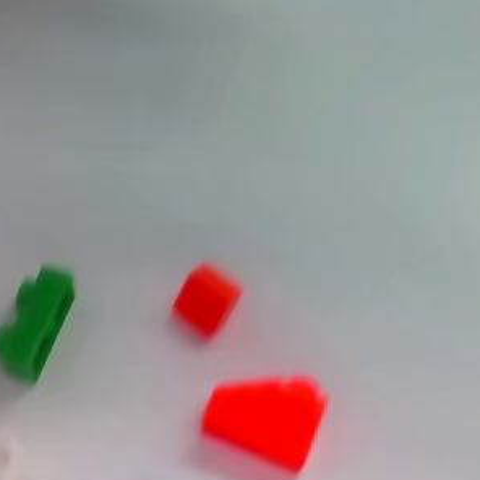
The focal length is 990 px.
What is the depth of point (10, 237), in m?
0.318
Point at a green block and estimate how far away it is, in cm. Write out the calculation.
Location: (23, 342)
Opposite edges: (10, 371), (59, 269)
Apparent size = √((59 − 10)² + (371 − 269)²) = 113 px
Actual size ≈ 3.2 cm
Distance from the camera = focal length × actual size ÷ apparent size = 990 × 3.2 ÷ 113 = 28.0 cm
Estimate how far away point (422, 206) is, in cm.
34.5
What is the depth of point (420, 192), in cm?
34.9
